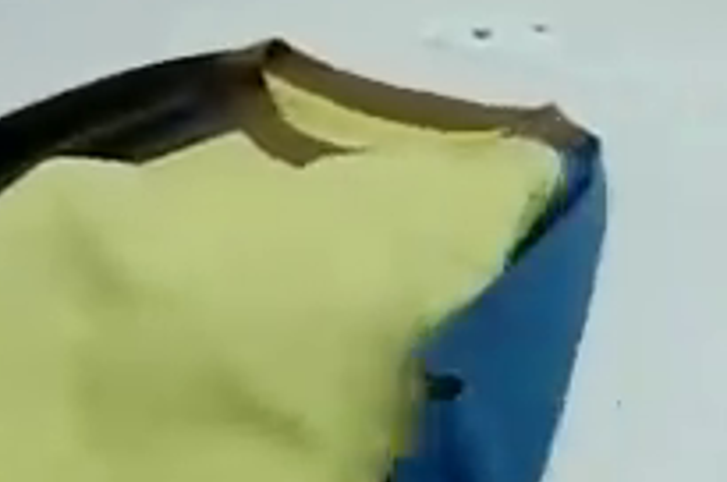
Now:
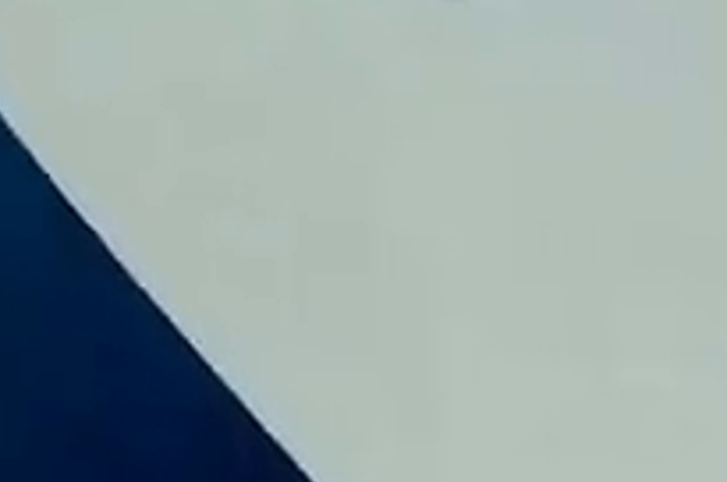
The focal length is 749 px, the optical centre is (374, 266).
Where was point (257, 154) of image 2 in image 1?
out of view
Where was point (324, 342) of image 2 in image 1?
out of view
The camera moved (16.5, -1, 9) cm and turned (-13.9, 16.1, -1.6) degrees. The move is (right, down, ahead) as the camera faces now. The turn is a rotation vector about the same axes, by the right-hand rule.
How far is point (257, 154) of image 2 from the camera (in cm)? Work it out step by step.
Same point in image 1: out of view, so can't triangulate
Depth ≈ 18.7 cm
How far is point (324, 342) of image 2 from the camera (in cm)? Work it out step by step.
Same point in image 1: out of view, so can't triangulate
Depth ≈ 16.4 cm
